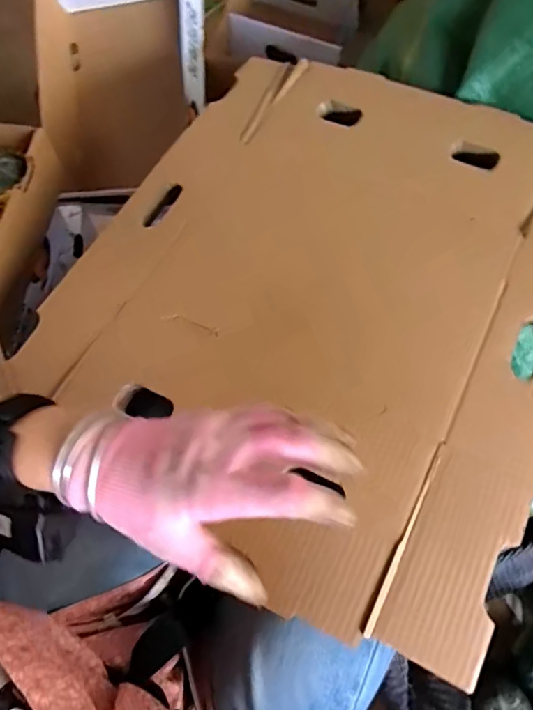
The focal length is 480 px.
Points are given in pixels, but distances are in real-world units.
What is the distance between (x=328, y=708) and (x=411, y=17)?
827mm

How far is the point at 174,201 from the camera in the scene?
55.2 cm

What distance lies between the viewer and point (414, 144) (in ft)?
1.861

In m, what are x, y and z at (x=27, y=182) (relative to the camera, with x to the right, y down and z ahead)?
(-0.301, -0.218, 0.623)

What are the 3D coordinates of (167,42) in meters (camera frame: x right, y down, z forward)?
(-0.175, -0.556, 0.869)

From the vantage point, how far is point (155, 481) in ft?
0.841

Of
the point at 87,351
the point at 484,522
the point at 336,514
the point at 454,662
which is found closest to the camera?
the point at 336,514

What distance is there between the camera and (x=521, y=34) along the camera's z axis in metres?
0.544

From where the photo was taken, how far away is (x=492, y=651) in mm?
708

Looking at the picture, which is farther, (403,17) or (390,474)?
(403,17)

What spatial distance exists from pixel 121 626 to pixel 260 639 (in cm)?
13.0

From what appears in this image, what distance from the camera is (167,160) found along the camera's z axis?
0.581m

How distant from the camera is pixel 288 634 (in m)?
0.387

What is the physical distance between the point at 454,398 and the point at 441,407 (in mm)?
15

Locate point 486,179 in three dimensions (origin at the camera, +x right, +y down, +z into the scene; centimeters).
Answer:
(24.8, -19.7, 52.8)

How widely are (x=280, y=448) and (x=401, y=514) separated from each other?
6.89 inches

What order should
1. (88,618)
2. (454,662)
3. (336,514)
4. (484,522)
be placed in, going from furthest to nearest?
(88,618), (484,522), (454,662), (336,514)

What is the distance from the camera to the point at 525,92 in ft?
1.849

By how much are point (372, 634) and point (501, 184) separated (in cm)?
46.9

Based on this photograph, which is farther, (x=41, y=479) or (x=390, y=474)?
(x=390, y=474)

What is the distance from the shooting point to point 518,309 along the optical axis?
0.453m

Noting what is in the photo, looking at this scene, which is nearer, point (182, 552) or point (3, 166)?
point (182, 552)

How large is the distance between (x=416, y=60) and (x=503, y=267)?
36.6cm
